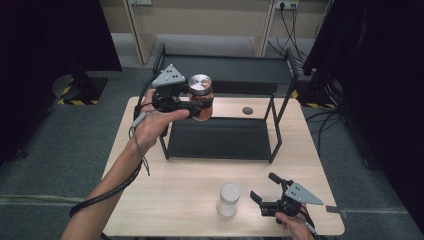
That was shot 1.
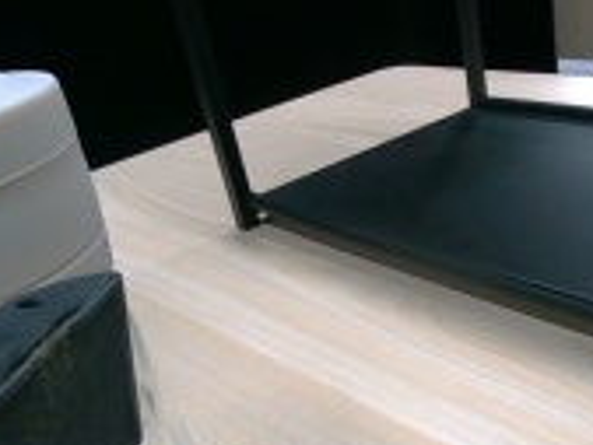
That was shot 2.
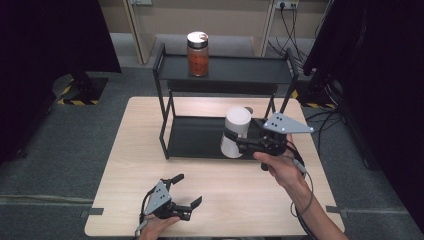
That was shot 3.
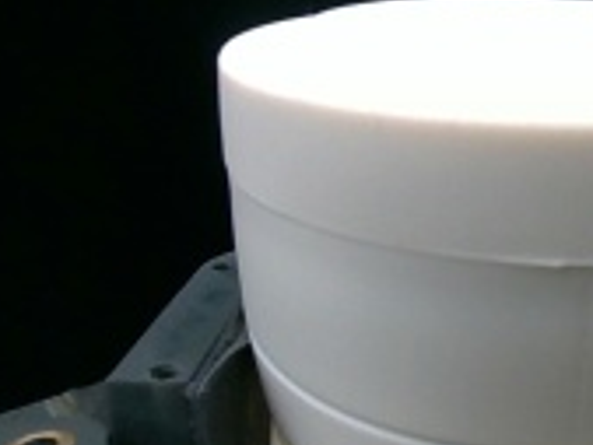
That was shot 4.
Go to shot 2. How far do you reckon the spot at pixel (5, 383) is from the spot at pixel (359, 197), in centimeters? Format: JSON {"result_cm": 35.7}
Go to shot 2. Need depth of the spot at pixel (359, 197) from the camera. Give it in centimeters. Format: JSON {"result_cm": 42.1}
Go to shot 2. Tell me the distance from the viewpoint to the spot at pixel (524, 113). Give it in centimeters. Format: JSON {"result_cm": 50.1}
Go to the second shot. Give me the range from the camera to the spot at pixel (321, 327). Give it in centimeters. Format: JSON {"result_cm": 33.2}
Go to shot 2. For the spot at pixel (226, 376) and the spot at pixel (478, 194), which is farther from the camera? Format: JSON {"result": "spot at pixel (478, 194)"}
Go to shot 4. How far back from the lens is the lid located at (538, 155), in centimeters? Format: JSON {"result_cm": 4.7}
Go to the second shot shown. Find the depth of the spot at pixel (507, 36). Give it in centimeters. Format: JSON {"result_cm": 132.9}
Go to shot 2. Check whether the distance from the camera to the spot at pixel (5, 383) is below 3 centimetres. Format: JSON {"result": false}
